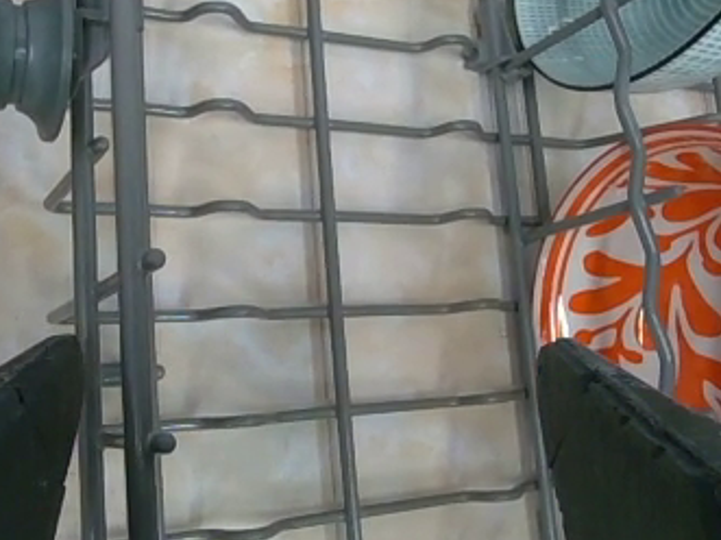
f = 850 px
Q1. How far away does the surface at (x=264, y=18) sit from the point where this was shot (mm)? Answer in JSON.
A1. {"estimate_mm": 261}

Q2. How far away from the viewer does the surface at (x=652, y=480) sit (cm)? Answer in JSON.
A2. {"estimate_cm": 10.1}

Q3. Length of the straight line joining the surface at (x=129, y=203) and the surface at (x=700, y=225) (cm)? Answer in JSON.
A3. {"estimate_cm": 19.0}

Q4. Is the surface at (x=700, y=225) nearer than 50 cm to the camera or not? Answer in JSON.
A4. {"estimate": true}

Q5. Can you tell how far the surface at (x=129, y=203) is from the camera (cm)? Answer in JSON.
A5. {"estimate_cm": 13.7}

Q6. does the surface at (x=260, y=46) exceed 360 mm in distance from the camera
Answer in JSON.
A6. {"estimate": false}

